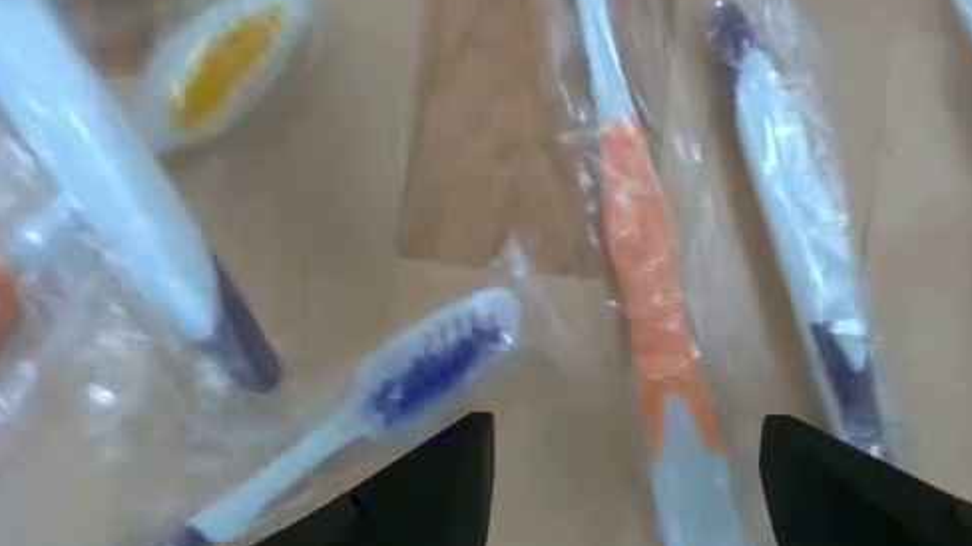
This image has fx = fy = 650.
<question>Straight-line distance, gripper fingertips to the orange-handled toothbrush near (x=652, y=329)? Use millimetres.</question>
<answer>24</answer>
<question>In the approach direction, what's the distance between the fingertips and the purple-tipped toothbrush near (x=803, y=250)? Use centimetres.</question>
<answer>2.7</answer>
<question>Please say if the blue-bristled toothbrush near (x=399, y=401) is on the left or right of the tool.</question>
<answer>left</answer>
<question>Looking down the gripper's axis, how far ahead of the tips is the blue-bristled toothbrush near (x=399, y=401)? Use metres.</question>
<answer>0.007</answer>
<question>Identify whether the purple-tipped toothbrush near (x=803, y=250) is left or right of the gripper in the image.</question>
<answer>right</answer>
